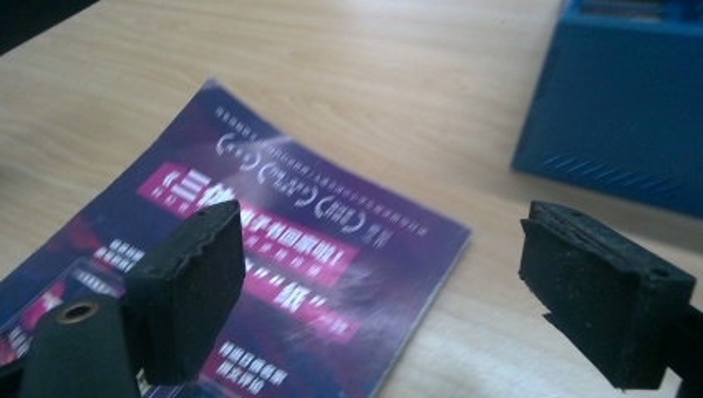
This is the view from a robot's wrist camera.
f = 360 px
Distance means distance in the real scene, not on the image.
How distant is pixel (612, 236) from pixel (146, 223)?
About 0.209 m
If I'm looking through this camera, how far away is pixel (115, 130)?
About 0.280 m
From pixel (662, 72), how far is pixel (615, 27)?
About 0.026 m
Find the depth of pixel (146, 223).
About 0.199 m
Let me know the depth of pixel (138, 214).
About 0.201 m
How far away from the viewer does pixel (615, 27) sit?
About 0.133 m
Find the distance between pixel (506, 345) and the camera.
About 0.152 m
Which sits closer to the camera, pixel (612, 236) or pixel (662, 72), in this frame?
Pixel (612, 236)
